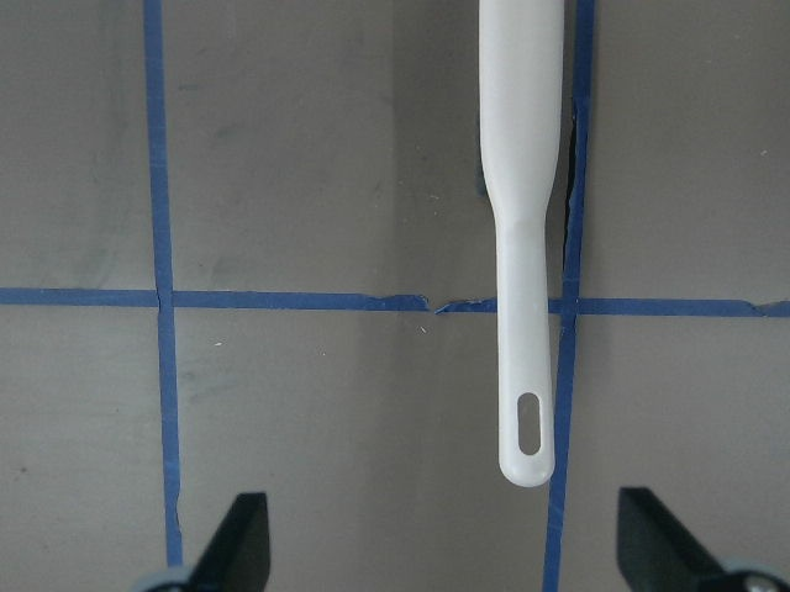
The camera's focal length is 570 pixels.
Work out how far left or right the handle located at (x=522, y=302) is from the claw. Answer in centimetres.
Right: 4.6 centimetres
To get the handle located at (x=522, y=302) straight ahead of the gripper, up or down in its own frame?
Up
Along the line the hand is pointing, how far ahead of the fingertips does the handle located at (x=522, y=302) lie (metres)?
About 0.111 metres
